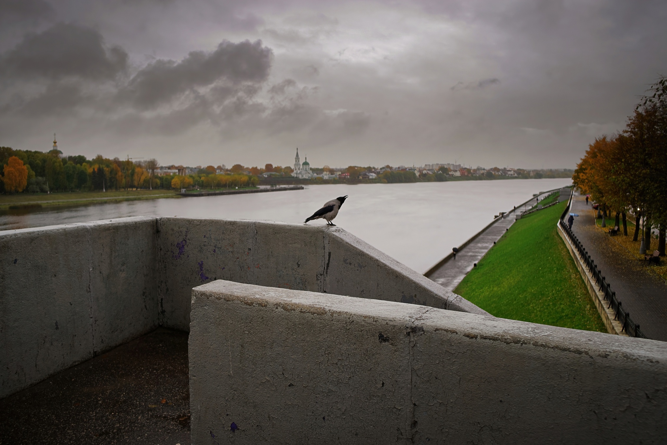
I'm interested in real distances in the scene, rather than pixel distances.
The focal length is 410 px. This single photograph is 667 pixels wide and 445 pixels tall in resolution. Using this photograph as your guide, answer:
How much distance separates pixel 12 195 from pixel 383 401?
55.4m

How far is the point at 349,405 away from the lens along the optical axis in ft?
7.84

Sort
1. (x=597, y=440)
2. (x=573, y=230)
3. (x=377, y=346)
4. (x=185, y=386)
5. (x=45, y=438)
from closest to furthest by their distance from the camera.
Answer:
(x=597, y=440) → (x=377, y=346) → (x=45, y=438) → (x=185, y=386) → (x=573, y=230)

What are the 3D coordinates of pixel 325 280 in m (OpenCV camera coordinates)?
(-0.10, 0.71, 4.93)

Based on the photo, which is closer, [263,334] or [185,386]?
[263,334]

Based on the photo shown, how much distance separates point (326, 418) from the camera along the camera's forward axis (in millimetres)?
2463

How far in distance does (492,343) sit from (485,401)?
303 mm

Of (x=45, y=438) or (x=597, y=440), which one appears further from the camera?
(x=45, y=438)

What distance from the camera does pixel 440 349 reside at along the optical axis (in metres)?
2.11

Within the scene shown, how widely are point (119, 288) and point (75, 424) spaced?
1816 millimetres

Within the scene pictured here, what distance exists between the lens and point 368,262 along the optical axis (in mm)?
4730

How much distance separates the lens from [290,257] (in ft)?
16.7

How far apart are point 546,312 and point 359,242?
43.1 feet

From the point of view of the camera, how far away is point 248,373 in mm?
2656

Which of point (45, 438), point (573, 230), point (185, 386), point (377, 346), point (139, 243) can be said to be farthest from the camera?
point (573, 230)

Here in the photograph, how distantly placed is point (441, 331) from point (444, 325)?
0.12 feet

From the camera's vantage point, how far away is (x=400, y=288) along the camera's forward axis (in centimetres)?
456

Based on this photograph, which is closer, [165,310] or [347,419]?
[347,419]

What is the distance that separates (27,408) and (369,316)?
384 cm

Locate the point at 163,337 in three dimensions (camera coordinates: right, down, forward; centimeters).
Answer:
(-237, 160, 565)

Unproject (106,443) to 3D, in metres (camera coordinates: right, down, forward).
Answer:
(-1.98, 1.93, 3.55)

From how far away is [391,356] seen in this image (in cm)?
224

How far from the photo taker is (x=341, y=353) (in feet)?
7.77
